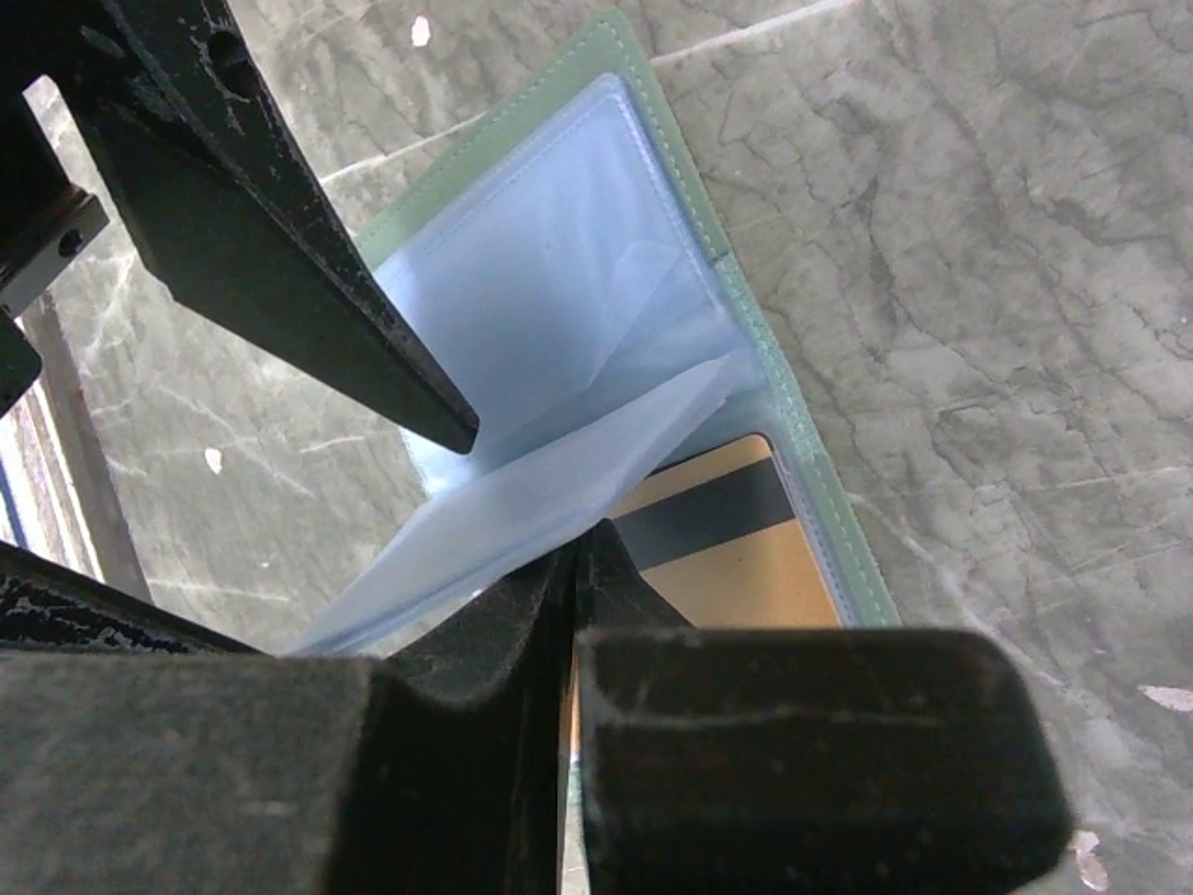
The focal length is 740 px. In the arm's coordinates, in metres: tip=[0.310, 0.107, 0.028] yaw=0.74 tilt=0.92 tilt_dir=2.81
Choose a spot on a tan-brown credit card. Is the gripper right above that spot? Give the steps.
Tan-brown credit card: at (711, 530)
Where the gripper would land: (595, 524)
Error right in the picture ≈ 0.016 m
Error up in the picture ≈ -0.003 m
Picture right, in the arm's axes = (cos(yaw), sin(yaw)) = (cos(0.74), sin(0.74)) = (0.738, 0.674)
Picture up, in the arm's axes = (-sin(yaw), cos(yaw)) = (-0.674, 0.738)
Move = error right * picture right + error up * picture up = 0.016 * (0.738, 0.674) + (-0.003) * (-0.674, 0.738) = (0.014, 0.009) m
Goal = tip + move = (0.310, 0.107) + (0.014, 0.009) = (0.324, 0.116) m
Distance to move = sqrt(0.014^2 + 0.009^2) = 0.017 m
Lined up (within 0.02 m)? 0.017 < 0.02, so yes
